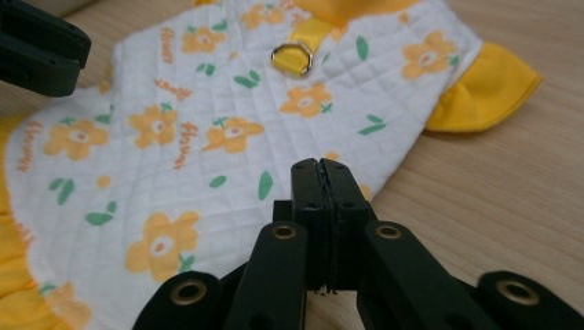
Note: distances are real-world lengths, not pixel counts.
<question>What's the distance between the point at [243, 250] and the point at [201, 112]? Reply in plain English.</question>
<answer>The segment joining the point at [243, 250] and the point at [201, 112] has a length of 8.5 cm.</answer>
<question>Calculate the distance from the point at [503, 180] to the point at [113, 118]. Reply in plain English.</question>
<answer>The estimated distance from the point at [113, 118] to the point at [503, 180] is 20.0 cm.</answer>
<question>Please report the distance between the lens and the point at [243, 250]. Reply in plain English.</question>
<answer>The distance between the camera and the point at [243, 250] comes out to 10.6 cm.</answer>
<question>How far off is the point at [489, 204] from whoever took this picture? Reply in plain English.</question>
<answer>The point at [489, 204] appears at a camera distance of 12.8 cm.</answer>
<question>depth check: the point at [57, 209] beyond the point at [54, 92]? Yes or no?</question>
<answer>no</answer>
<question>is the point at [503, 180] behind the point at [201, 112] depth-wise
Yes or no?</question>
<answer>no</answer>
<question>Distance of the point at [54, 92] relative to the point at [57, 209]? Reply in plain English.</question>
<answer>From the point at [57, 209] to the point at [54, 92] it is 6.7 cm.</answer>
